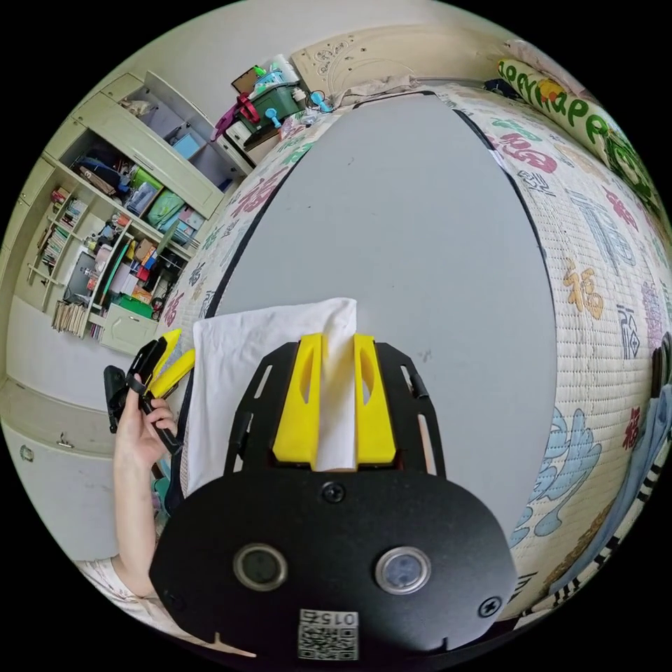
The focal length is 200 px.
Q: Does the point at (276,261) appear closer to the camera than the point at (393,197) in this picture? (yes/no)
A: No
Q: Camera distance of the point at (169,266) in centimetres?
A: 220.0 centimetres
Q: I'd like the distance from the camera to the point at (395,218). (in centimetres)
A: 31.2 centimetres
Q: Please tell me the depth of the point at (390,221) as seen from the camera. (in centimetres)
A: 31.4 centimetres
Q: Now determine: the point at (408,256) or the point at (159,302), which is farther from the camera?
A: The point at (159,302)
